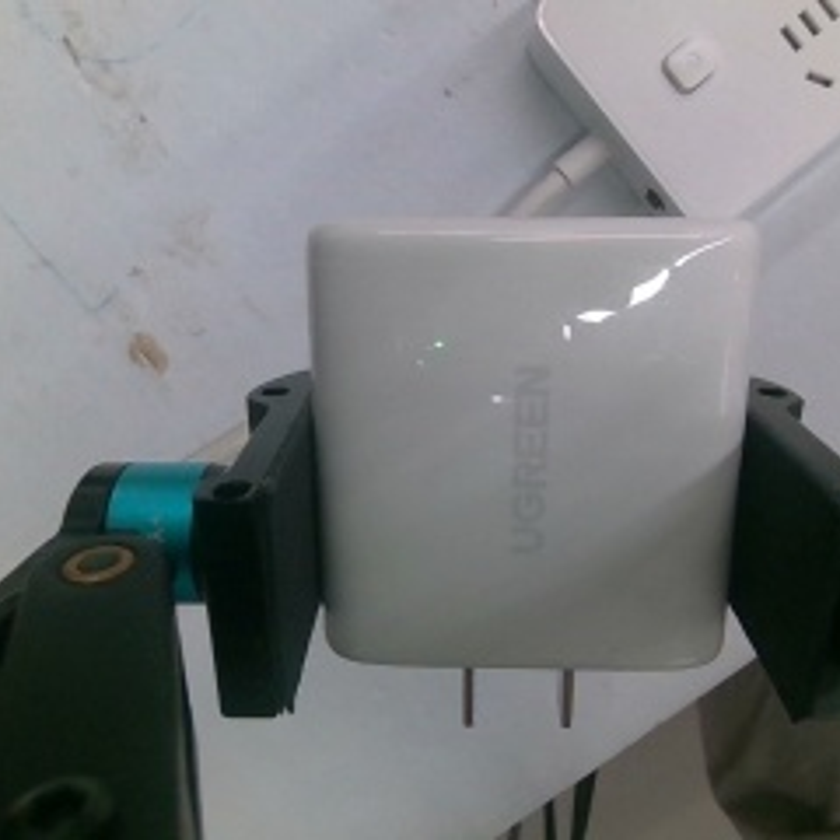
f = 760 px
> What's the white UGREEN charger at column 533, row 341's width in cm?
5.2 cm
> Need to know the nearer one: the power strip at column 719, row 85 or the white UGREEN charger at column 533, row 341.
the white UGREEN charger
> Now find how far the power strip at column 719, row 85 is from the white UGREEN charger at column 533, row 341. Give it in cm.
16.8 cm
